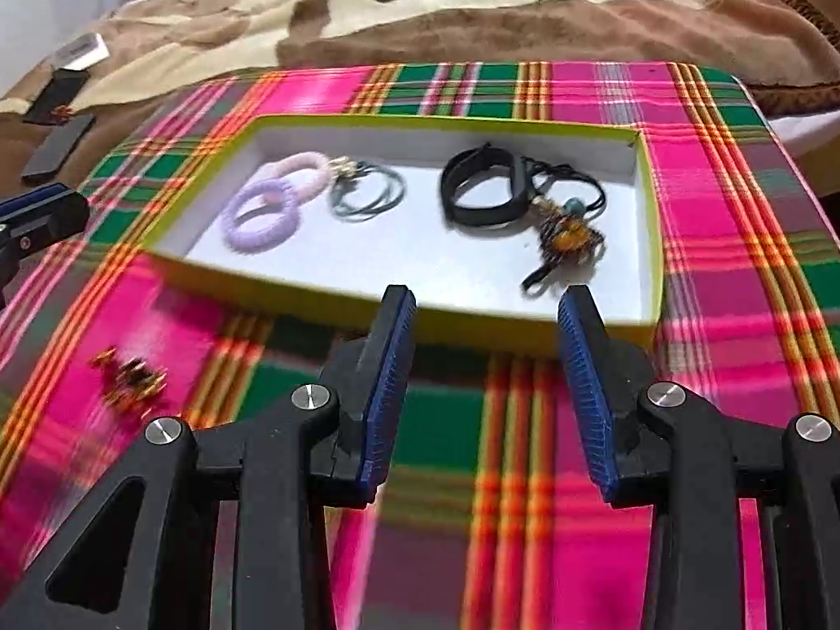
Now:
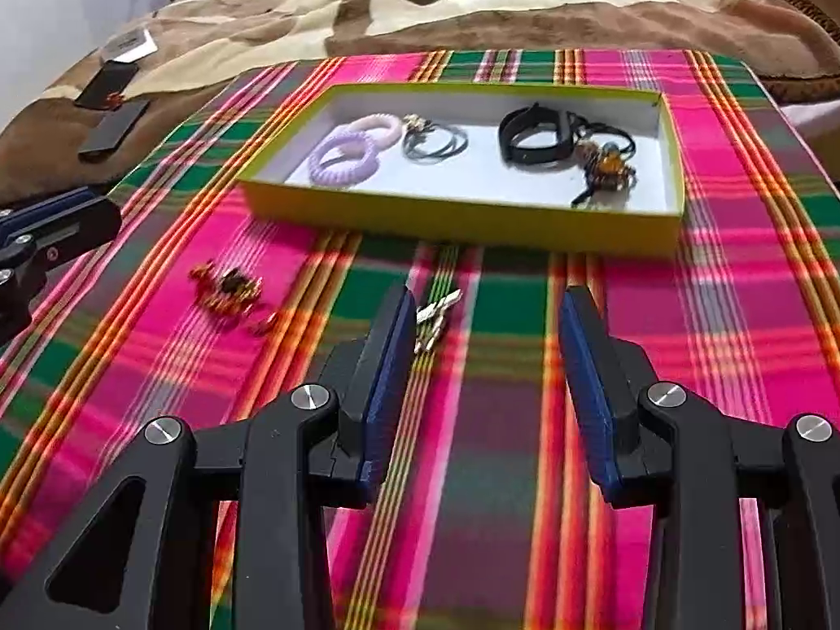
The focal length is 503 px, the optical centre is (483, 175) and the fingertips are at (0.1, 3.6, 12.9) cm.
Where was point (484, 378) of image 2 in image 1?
[401, 525]
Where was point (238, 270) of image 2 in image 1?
[141, 360]
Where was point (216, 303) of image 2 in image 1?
[118, 398]
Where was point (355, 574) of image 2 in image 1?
out of view
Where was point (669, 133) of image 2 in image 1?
[647, 179]
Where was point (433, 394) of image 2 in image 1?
[346, 532]
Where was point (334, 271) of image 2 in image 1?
[240, 367]
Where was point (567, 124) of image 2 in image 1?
[523, 172]
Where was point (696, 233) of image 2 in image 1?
[674, 323]
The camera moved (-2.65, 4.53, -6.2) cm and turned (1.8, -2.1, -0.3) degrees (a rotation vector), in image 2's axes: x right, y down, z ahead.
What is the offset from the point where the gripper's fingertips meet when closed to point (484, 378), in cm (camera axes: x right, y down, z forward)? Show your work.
Match in image 1: (401, 525)
Lens distortion: too large to triangulate
Depth: about 21.5 cm
Right of the camera: about 0.0 cm
Down from the camera: about 9.2 cm
Offset = (right, down, depth) - fingertips = (0.0, 9.2, 21.5) - (0.1, 3.6, 12.9) = (-0.1, 5.6, 8.6) cm
Would the fingertips close on that exact spot? no
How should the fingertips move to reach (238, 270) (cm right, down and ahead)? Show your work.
Match in image 1: (141, 360)
Lens distortion: too large to triangulate
Depth: about 26.6 cm
Right of the camera: about -14.3 cm
Down from the camera: about 5.6 cm
Offset = (right, down, depth) - fingertips = (-14.3, 5.6, 26.6) - (0.1, 3.6, 12.9) = (-14.4, 2.0, 13.7) cm
Would the fingertips close on that exact spot? no
